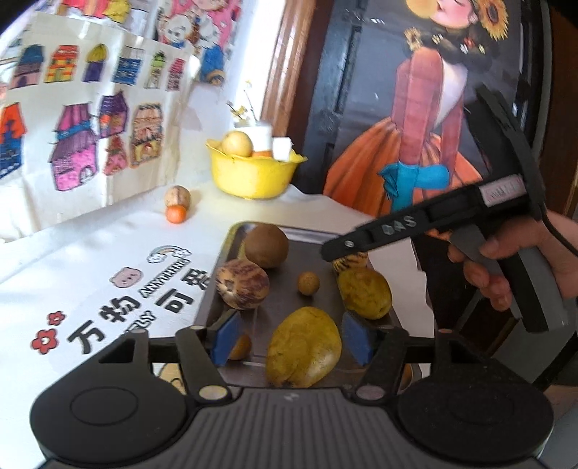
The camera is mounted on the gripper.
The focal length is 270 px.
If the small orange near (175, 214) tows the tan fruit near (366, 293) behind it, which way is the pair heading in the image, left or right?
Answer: Left
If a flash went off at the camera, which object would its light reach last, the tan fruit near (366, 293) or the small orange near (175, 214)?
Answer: The small orange
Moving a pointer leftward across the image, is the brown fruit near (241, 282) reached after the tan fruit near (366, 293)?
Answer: Yes
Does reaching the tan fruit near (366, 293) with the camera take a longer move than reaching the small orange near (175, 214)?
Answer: No
